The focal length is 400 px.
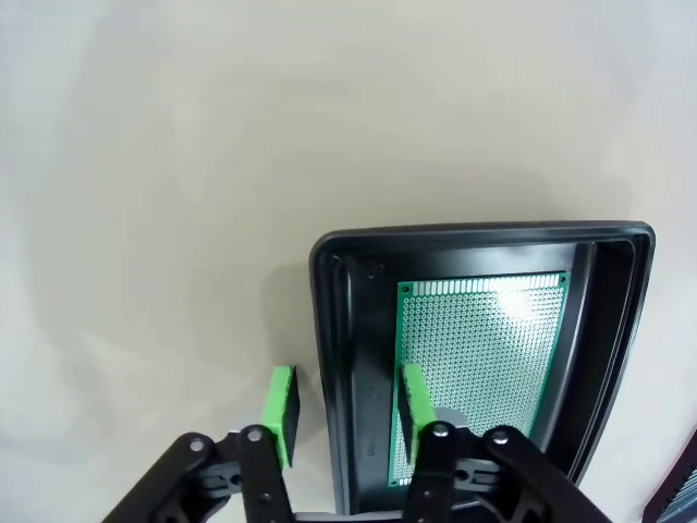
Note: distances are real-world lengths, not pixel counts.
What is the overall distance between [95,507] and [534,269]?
0.303m

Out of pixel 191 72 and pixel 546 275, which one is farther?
pixel 546 275

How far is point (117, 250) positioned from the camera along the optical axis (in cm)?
13.9

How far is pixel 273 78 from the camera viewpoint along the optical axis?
124 mm

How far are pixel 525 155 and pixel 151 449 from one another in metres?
0.226

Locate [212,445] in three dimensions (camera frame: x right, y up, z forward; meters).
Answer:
(-0.038, -0.051, 0.099)

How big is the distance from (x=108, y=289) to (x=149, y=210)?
41 millimetres

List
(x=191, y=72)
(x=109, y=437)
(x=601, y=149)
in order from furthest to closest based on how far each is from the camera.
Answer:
1. (x=109, y=437)
2. (x=601, y=149)
3. (x=191, y=72)

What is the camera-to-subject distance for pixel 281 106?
128mm

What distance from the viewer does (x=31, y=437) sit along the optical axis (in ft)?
0.551

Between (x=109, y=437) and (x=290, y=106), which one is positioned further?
(x=109, y=437)

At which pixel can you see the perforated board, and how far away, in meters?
(479, 354), 0.166 meters

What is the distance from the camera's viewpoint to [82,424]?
0.166 meters

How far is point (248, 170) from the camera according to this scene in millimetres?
134

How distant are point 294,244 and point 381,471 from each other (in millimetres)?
127

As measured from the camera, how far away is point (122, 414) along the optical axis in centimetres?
16.5

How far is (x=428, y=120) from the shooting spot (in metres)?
0.134

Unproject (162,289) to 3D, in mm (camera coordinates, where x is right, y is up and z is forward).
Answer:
(-75, -9, 146)
